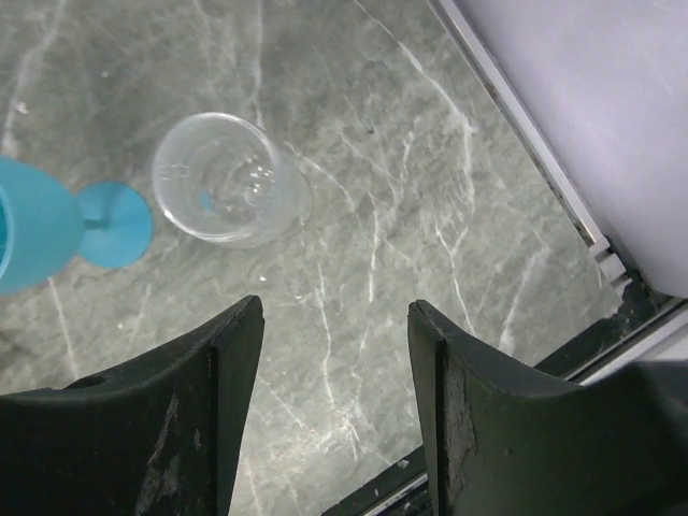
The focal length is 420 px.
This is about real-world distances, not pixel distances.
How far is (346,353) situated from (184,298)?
0.15 meters

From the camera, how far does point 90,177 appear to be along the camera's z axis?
365mm

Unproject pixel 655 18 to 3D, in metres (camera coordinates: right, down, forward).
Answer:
(0.175, -0.136, 0.242)

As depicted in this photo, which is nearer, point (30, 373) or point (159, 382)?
point (159, 382)

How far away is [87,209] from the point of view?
1.194ft

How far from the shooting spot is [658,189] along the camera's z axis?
326mm

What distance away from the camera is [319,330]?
1.253 ft

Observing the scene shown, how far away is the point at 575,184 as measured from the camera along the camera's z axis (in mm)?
385

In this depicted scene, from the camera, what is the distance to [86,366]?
0.38 meters

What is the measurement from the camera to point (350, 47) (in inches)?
14.41

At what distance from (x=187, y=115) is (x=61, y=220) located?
6.18 inches

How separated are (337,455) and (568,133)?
361 millimetres

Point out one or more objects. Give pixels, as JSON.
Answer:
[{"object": "clear tumbler", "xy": [226, 181]}]

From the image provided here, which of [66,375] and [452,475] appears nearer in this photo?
[452,475]

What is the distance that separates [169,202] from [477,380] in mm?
172

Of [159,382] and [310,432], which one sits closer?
[159,382]

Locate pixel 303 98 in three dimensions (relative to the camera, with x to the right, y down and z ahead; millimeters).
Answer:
(-42, -136, 367)

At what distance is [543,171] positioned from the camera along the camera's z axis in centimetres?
38.2
